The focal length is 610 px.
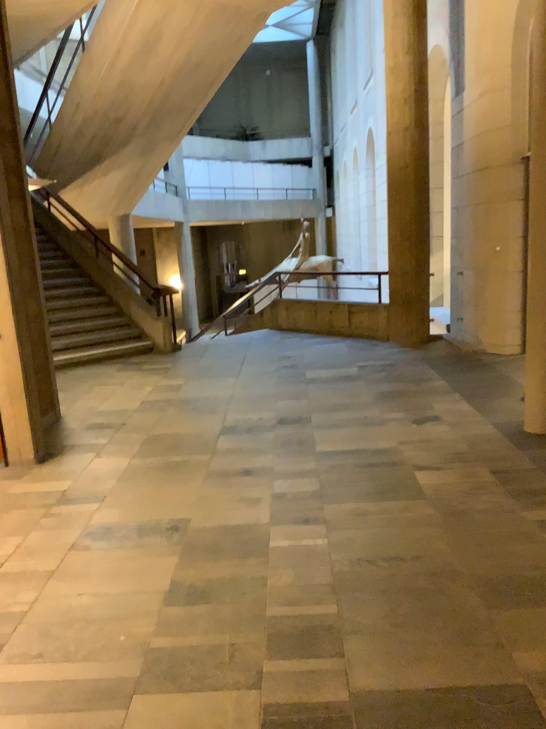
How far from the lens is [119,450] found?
4.51m

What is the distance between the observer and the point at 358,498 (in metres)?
3.51

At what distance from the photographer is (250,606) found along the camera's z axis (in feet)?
8.38

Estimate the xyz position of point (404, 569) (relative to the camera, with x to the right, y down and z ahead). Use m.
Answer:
(0.60, 0.97, 2.76)

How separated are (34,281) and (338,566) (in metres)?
3.03

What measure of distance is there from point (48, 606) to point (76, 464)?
1.72 m

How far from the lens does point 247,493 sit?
3.68m

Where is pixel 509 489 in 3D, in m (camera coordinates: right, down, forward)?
(1.37, 0.77, 3.51)

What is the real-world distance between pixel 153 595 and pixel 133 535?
0.60 metres

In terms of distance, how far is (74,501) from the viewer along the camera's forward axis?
12.1 feet

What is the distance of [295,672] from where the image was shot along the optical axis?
2166 mm

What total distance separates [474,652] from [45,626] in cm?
171

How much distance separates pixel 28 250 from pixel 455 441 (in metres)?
3.34

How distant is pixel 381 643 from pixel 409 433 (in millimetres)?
2344

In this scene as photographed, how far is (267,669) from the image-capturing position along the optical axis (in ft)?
7.17

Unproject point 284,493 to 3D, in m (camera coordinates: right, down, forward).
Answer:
(0.08, 0.82, 3.65)

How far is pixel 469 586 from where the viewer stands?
8.54 ft

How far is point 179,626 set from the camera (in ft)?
8.05
